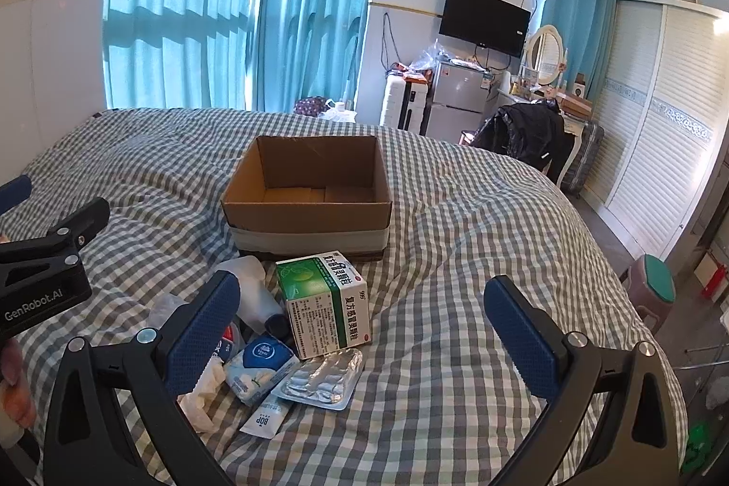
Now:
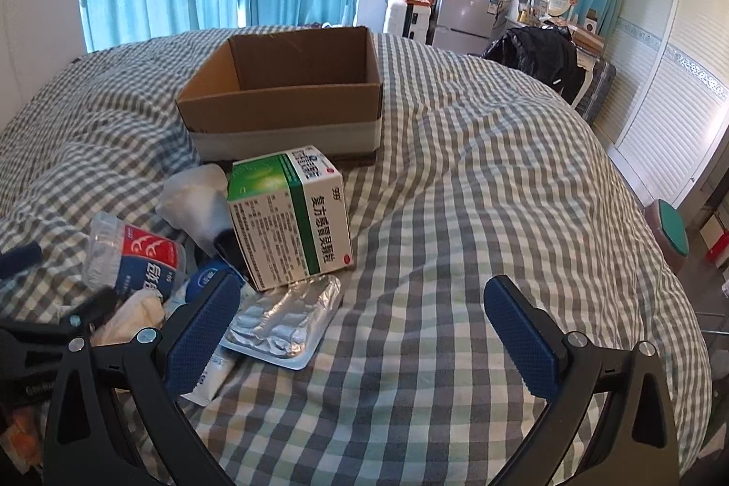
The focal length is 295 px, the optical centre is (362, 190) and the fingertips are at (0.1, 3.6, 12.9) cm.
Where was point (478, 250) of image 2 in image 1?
[460, 330]
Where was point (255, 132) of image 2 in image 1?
[287, 234]
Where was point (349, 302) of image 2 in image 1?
[369, 367]
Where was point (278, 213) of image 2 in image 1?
[322, 308]
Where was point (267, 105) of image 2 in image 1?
[301, 216]
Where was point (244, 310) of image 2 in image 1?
[293, 373]
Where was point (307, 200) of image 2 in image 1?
[342, 299]
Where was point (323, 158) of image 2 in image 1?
[350, 266]
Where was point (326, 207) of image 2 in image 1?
[355, 304]
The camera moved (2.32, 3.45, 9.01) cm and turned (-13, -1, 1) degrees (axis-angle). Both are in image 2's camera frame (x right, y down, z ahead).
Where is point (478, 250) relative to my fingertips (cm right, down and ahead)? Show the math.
Same point in image 1: (460, 330)
Lens distortion: too large to triangulate
Depth ≈ 19.6 cm
Right of the camera ≈ 8.2 cm
Down from the camera ≈ 4.3 cm
Offset = (right, down, depth) - fingertips = (8.2, 4.3, 19.6) - (0.1, 3.6, 12.9) = (8.1, 0.7, 6.7) cm
Between the fingers? no
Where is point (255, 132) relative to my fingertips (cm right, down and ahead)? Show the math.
Same point in image 1: (287, 234)
Lens distortion: too large to triangulate
Depth ≈ 29.4 cm
Right of the camera ≈ -11.4 cm
Down from the camera ≈ -6.1 cm
Offset = (right, down, depth) - fingertips = (-11.4, -6.1, 29.4) - (0.1, 3.6, 12.9) = (-11.5, -9.7, 16.5) cm
Between the fingers? no
